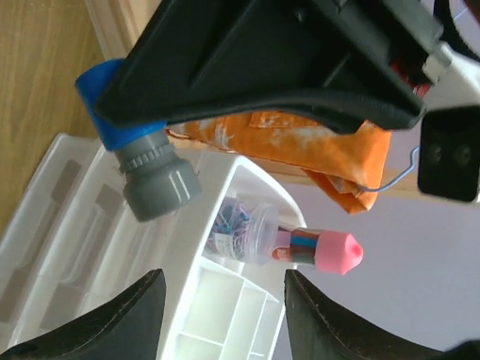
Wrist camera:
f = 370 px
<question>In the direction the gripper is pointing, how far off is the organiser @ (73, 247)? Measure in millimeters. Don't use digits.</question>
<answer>one hundred thirty-eight millimetres</answer>
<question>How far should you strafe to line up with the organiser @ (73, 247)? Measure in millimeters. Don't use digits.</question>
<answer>left by one hundred fifty-four millimetres</answer>
